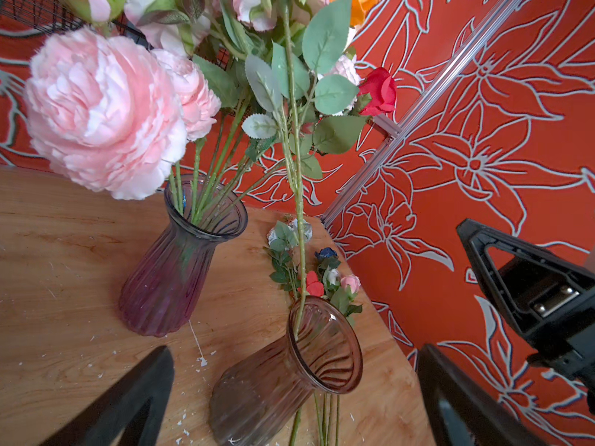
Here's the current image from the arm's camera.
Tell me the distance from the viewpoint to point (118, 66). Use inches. I'd estimate 4.3 in.
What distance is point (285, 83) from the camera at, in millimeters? About 190 mm from the camera.
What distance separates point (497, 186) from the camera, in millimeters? Depth: 648 mm.
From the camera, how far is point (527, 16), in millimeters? 623 mm, roughly.
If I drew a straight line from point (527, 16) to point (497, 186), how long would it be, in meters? Roughly 0.408 m.
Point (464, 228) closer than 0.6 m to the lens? Yes
